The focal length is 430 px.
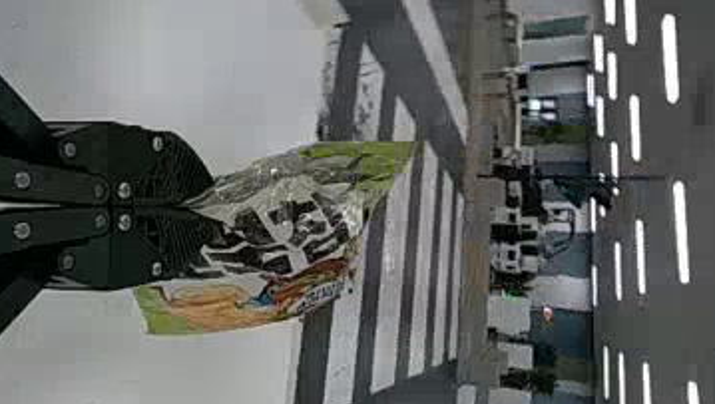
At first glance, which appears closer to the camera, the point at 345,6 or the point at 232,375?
the point at 232,375

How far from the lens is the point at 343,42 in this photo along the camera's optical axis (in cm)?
252.6

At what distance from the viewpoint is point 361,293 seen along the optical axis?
2.810 m

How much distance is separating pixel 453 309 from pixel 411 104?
3.093 meters

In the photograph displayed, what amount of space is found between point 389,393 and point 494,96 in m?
5.340

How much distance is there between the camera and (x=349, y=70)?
8.560ft

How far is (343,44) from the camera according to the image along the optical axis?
2.526 meters

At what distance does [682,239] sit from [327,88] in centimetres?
528.7

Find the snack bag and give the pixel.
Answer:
[289, 229]

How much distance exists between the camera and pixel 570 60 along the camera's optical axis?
46.626ft

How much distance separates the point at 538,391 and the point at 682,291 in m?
9.239

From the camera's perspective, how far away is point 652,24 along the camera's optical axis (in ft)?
23.253

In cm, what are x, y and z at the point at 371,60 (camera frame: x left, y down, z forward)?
(-9.1, -95.9, 293.5)

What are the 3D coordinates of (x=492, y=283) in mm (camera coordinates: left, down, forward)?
(-2931, 1776, 9469)

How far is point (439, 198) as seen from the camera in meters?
4.875

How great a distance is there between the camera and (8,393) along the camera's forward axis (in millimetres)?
272

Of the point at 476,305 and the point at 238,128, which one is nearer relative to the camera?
the point at 238,128

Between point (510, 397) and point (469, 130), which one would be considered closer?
point (469, 130)
